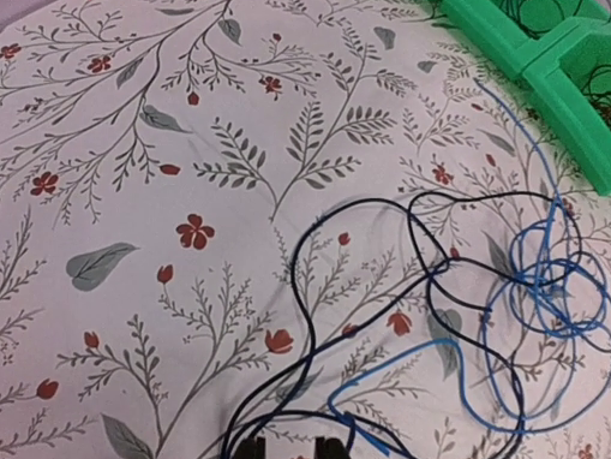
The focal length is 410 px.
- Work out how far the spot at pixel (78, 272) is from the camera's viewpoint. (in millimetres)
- Somewhere near 155 millimetres.
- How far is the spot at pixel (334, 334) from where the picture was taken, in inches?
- Approximately 6.6 inches.
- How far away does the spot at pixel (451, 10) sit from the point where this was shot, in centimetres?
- The camera is 31.4 centimetres from the spot at pixel (451, 10).
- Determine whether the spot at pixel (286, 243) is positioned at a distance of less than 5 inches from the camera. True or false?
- false
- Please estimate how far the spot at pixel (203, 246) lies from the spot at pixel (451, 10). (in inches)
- approx 11.9 inches
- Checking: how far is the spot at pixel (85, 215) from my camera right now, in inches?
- Its depth is about 6.6 inches.
